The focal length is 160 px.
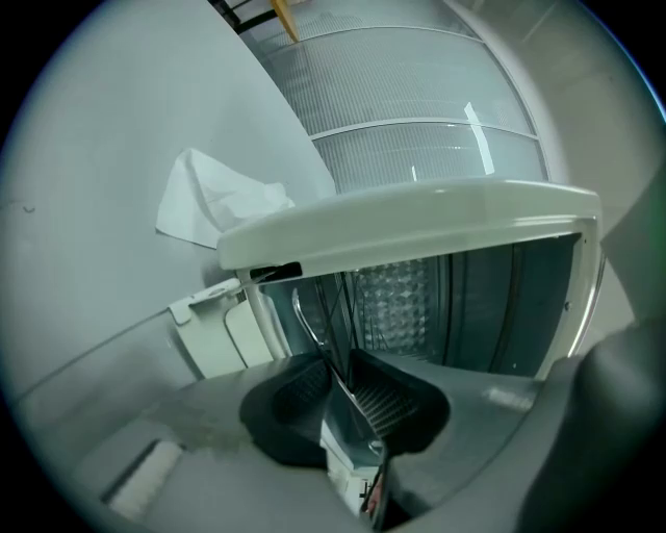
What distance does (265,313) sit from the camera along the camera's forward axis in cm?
7.3

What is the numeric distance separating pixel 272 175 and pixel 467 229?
184mm

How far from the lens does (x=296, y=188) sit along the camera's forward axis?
0.727 feet

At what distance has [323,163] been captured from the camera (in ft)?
1.633

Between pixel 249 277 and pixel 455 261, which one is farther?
pixel 455 261

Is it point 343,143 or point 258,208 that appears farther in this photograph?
point 343,143

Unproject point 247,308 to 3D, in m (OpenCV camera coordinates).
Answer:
(-0.041, 0.018, 0.067)

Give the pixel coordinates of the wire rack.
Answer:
(312, 323)

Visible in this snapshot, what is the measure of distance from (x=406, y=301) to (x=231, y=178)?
0.331 metres

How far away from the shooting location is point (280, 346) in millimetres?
81

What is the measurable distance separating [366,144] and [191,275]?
37.12 inches

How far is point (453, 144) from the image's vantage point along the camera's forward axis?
23.74 inches

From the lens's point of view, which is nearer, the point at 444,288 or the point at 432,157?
the point at 444,288

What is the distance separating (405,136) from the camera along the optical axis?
0.644 meters

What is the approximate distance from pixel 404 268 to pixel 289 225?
0.279 metres

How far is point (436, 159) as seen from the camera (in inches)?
25.48

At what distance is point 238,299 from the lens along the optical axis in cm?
6.3

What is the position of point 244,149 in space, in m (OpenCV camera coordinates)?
(-0.080, -0.106, 0.106)
